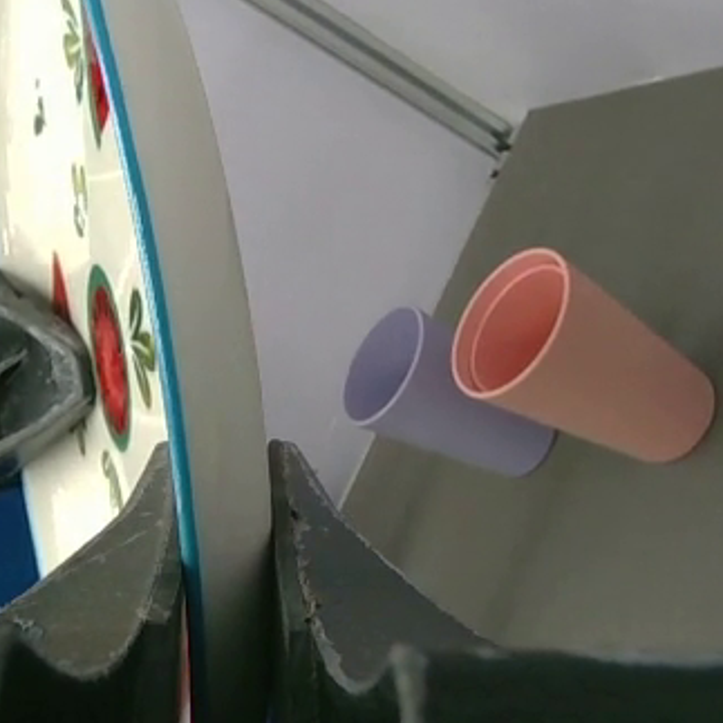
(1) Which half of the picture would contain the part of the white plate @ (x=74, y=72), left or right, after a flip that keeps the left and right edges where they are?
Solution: left
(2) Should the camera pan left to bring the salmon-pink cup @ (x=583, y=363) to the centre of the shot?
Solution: no
